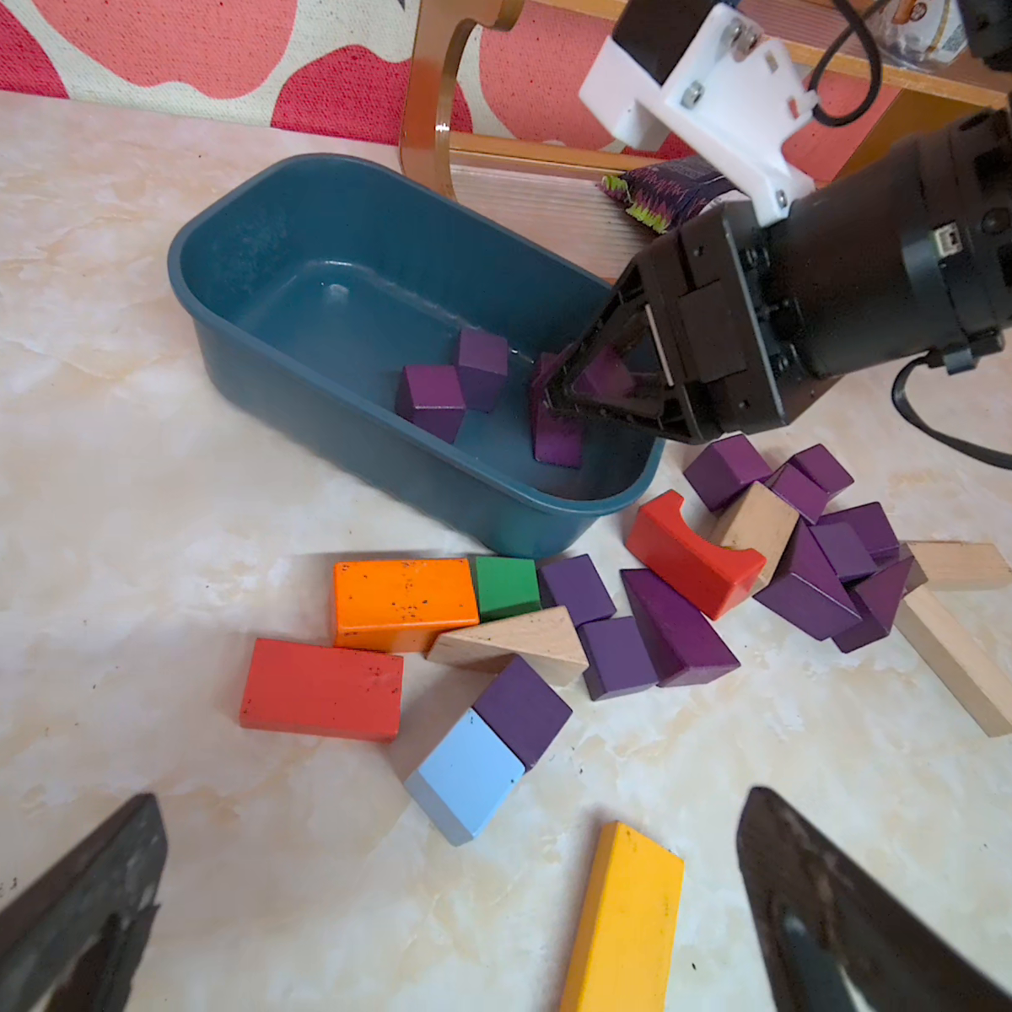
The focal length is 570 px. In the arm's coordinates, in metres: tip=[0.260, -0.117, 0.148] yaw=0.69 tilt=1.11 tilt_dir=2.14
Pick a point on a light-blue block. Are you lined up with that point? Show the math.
Light-blue block: at (465, 781)
Where the gripper would land, going straight down: (356, 878)
Gap right in the picture ≈ 0.033 m
Gap up in the picture ≈ 0.026 m
Picture right, in the arm's axes = (cos(yaw), sin(yaw)) = (cos(0.69), sin(0.69)) = (0.771, 0.637)
Picture up, in the arm's axes = (-sin(yaw), cos(yaw)) = (-0.637, 0.771)
Move = gap right · picture right + gap up · picture up = 0.033 · (0.771, 0.637) + 0.026 · (-0.637, 0.771) = (0.009, 0.041) m
New position = tip + move = (0.260, -0.117) + (0.009, 0.041) = (0.269, -0.076) m
Distance to move = √(0.009² + 0.041²) = 0.042 m
Lined up (within 0.02 m)? 0.042 ≥ 0.02, so no
